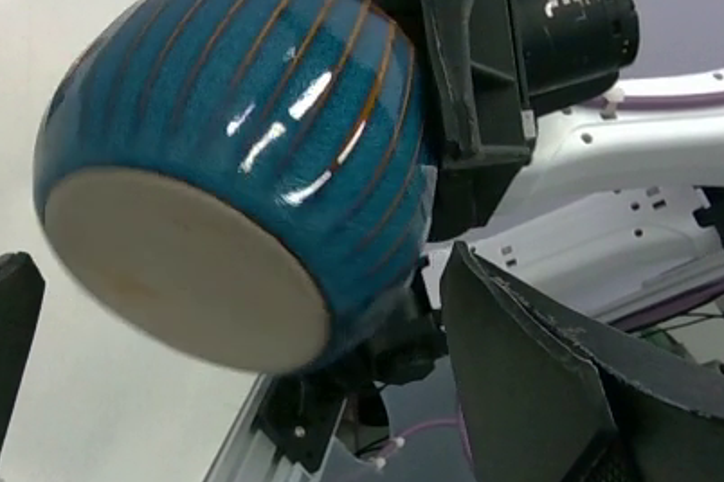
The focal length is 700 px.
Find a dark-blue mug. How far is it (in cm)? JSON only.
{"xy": [236, 171], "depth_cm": 12.3}
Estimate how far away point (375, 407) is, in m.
0.612
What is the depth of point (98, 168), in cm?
13.3
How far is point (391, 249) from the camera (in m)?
0.142
